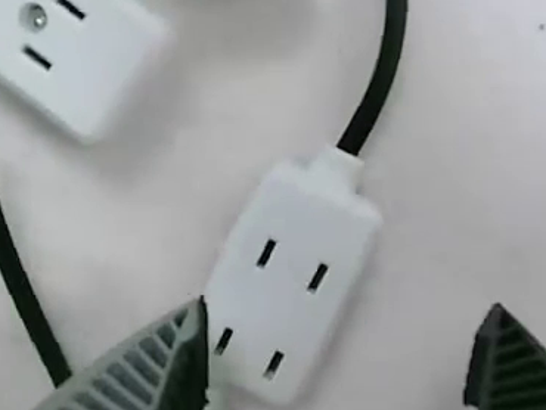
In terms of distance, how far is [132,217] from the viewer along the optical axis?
0.16 meters

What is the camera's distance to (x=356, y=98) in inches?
6.04

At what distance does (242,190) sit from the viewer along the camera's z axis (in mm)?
160

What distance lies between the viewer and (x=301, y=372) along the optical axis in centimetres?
16.5

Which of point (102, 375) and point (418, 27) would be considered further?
point (418, 27)

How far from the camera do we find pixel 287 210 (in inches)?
6.12

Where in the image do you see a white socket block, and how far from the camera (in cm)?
(294, 278), 15.9 cm

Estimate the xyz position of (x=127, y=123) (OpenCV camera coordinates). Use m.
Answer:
(-0.035, -0.020, 0.158)

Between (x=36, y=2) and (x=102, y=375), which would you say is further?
(x=36, y=2)

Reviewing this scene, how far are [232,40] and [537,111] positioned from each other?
0.07m

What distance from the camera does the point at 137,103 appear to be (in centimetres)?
15.7

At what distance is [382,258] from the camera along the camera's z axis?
0.530 ft

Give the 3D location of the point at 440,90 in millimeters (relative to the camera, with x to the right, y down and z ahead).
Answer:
(38, -26, 152)

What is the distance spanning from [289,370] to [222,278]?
0.095 ft

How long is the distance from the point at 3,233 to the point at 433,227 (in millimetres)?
102

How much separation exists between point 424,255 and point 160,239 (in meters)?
0.06

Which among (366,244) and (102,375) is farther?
(366,244)

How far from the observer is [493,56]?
5.87 inches
